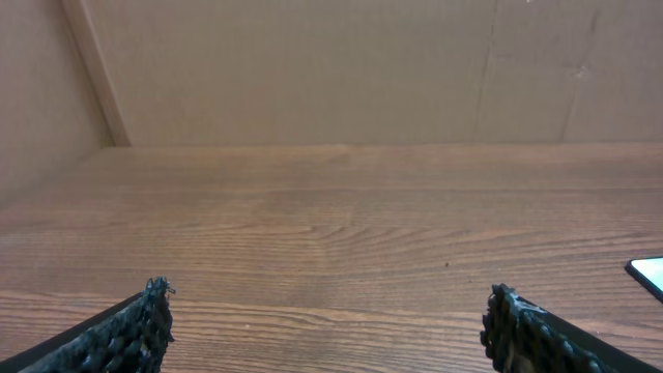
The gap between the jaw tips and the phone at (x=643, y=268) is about 0.363 m.
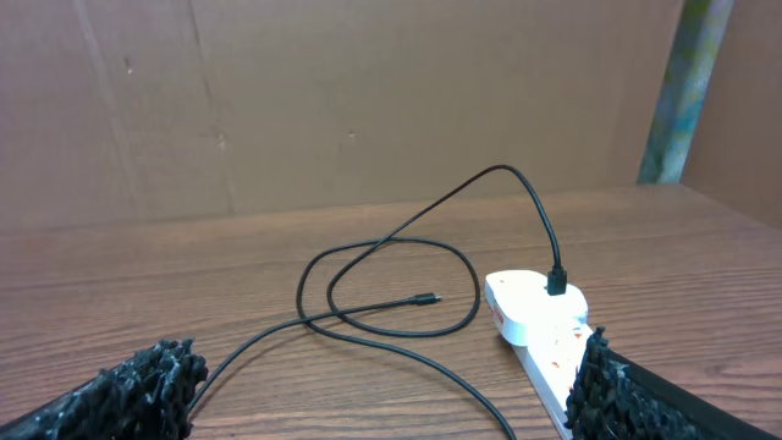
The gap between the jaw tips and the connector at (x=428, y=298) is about 0.312 m.
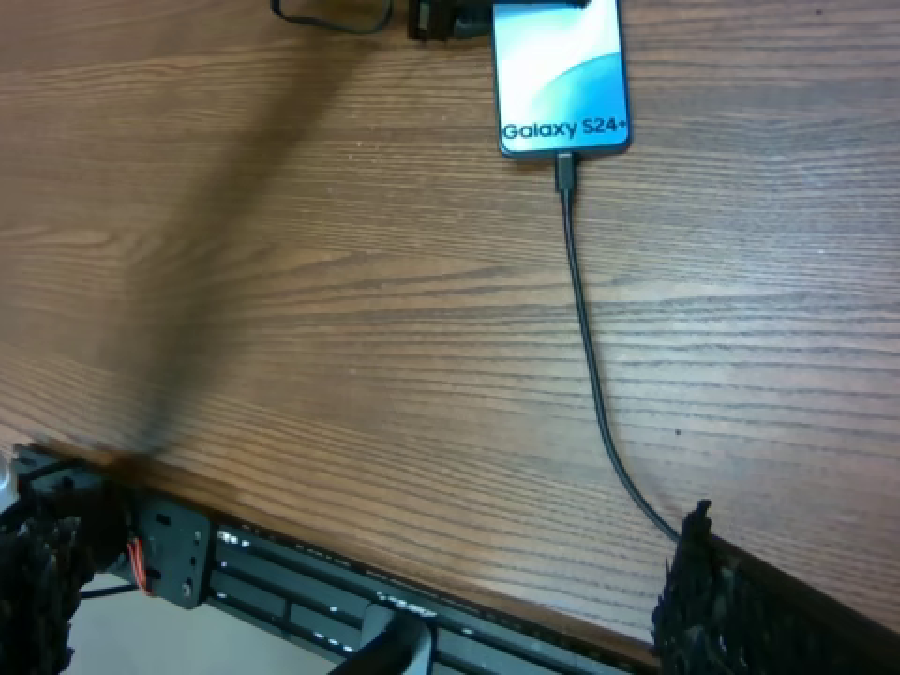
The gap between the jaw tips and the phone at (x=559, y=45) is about 0.354 m.
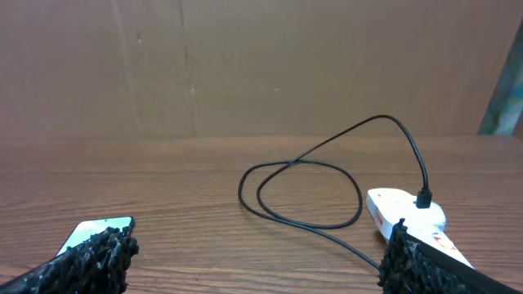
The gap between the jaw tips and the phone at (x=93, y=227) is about 0.352 m.
